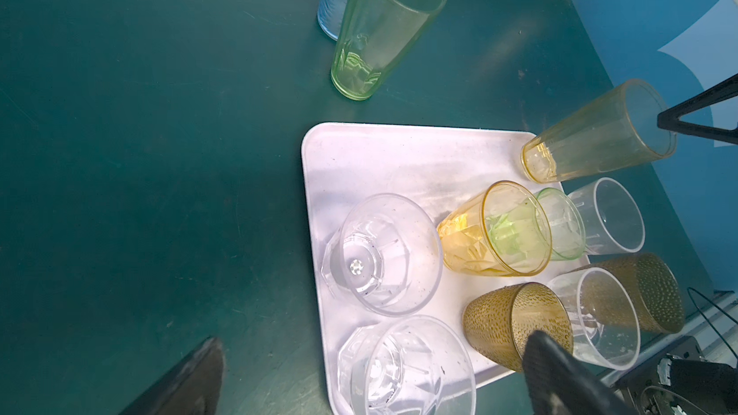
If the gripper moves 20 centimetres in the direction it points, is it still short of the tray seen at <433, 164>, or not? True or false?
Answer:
True
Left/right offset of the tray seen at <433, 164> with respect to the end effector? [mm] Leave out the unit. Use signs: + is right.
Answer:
80
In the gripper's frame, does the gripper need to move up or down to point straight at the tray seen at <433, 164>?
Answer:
down
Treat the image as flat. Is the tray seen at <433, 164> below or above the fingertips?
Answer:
Above
